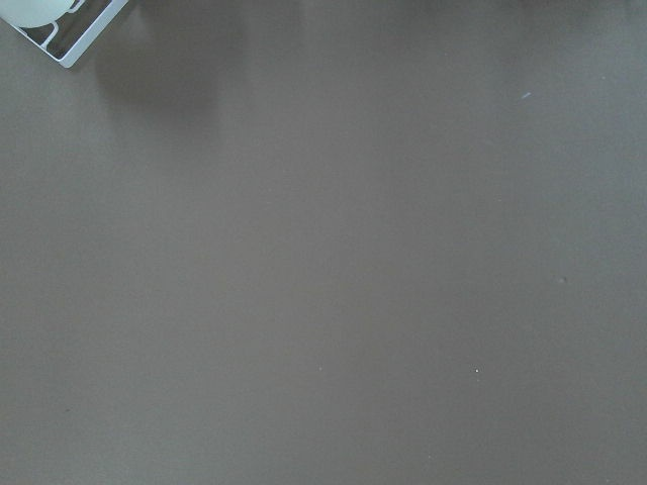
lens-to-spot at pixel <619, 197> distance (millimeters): 410
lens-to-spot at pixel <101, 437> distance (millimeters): 404
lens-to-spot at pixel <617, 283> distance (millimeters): 402
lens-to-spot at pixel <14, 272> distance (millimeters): 422
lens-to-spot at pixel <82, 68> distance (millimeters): 441
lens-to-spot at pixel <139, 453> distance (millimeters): 401
